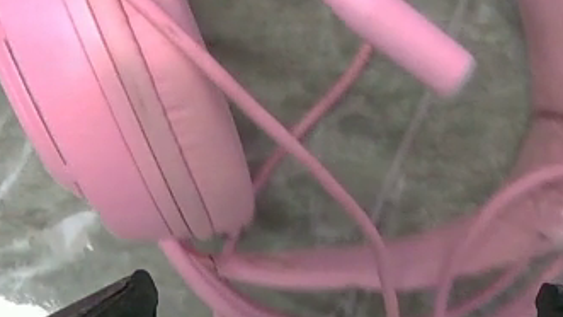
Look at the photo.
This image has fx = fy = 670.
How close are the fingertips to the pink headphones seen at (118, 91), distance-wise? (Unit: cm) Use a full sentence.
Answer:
The separation between the fingertips and the pink headphones measures 7 centimeters.
